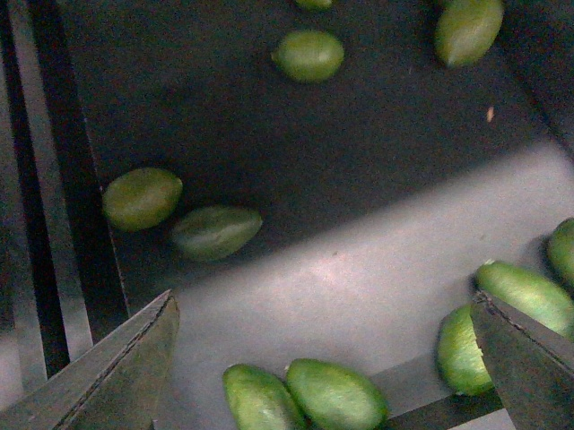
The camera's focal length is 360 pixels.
<question>Depth comparison between the surface at 265,89 and the surface at 366,313: which is farther? Reply in plain English.</question>
<answer>The surface at 265,89 is further away.</answer>
<question>hey which is further back, the surface at 508,320 or the surface at 226,387
Reply in plain English.</question>
<answer>The surface at 226,387 sits farther back.</answer>
<question>Guess how far the surface at 364,158 is from the lens. Reply in plain English.</question>
<answer>Roughly 0.396 m.</answer>
